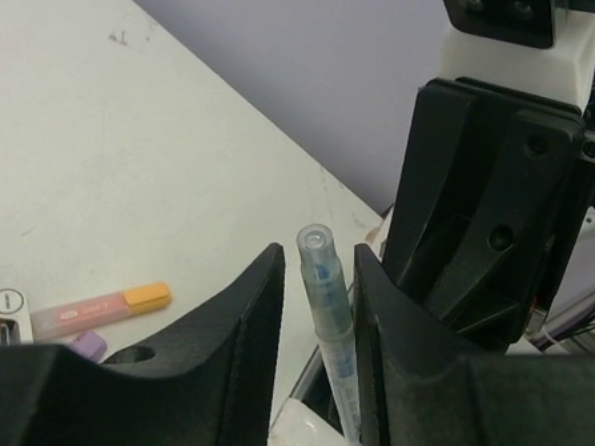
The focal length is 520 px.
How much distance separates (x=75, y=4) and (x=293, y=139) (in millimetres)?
351

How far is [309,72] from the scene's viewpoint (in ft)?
2.484

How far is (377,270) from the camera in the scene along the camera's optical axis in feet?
0.399

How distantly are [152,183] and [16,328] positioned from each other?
225mm

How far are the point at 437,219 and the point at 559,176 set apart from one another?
0.045 metres

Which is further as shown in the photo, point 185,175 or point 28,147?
point 185,175

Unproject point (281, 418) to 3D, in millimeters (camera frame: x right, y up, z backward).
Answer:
(-14, -176, -478)

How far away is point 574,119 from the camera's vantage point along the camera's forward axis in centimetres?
16.3

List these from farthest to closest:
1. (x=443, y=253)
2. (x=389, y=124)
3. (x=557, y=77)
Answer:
(x=389, y=124)
(x=443, y=253)
(x=557, y=77)

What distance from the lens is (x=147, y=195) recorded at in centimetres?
56.3

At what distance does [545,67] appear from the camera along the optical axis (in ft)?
0.560

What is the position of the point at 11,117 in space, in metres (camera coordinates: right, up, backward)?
(-0.283, 0.105, -0.531)

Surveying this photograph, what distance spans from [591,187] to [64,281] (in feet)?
1.359

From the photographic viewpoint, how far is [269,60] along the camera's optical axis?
77.4cm

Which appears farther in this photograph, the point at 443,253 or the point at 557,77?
the point at 443,253

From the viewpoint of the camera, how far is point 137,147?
600 mm

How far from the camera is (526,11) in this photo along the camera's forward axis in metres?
0.156

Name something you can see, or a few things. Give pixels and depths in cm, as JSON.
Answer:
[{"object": "pink-orange marker", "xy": [107, 301], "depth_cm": 45.3}]
